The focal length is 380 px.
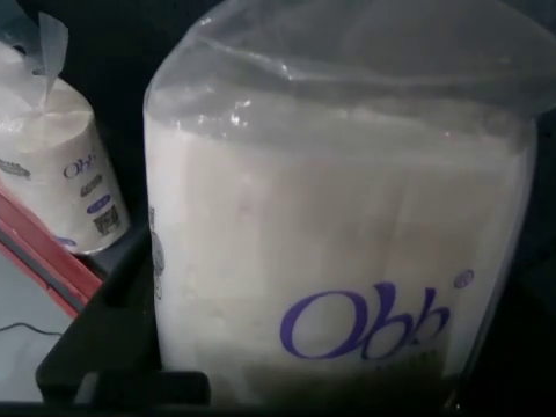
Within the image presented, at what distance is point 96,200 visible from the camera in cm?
32.7

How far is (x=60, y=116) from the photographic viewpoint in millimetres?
260

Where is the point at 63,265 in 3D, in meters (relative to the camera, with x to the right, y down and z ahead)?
(-0.229, 0.061, 0.397)

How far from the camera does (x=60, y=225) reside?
330 millimetres

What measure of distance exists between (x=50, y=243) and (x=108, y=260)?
0.250ft

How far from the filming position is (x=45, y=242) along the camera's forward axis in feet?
1.318

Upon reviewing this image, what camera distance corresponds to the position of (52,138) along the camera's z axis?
10.16 inches

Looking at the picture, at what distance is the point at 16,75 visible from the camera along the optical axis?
283 millimetres

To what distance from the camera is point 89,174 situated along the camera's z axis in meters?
0.301

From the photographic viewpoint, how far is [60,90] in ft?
0.885

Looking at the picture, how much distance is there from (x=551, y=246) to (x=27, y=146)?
480 millimetres

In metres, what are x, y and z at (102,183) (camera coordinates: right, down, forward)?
(-0.152, -0.021, 0.323)

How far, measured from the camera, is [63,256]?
0.391 m

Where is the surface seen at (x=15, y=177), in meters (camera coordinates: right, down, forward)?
(-0.200, -0.023, 0.283)

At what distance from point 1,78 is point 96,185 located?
0.103m
